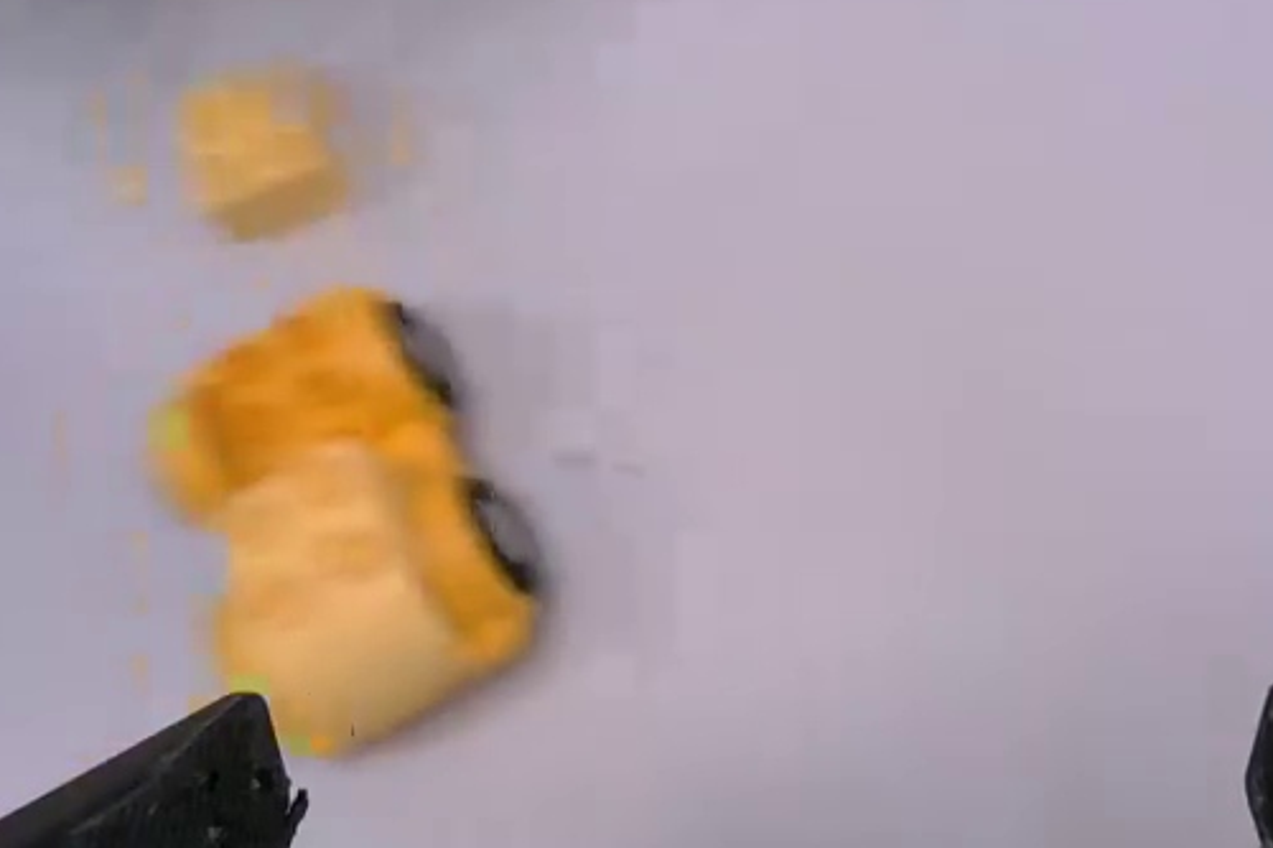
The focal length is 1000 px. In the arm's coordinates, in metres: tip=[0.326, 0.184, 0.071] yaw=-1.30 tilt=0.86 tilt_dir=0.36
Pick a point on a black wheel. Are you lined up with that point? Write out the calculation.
Black wheel: at (500, 523)
Going straight down, the gripper lands at: (833, 778)
Error right in the picture ≈ -0.067 m
Error up in the picture ≈ 0.050 m
Picture right, in the arm's axes = (cos(yaw), sin(yaw)) = (cos(-1.30), sin(-1.30)) = (0.267, -0.964)
Picture up, in the arm's axes = (-sin(yaw), cos(yaw)) = (0.964, 0.267)
Move = error right × picture right + error up × picture up = -0.067 × (0.267, -0.964) + 0.050 × (0.964, 0.267) = (0.030, 0.078) m
New position = tip + move = (0.326, 0.184) + (0.030, 0.078) = (0.356, 0.262) m
Length of the move = √(0.030² + 0.078²) = 0.084 m
Lined up (within 0.02 m)? 0.084 ≥ 0.02, so no
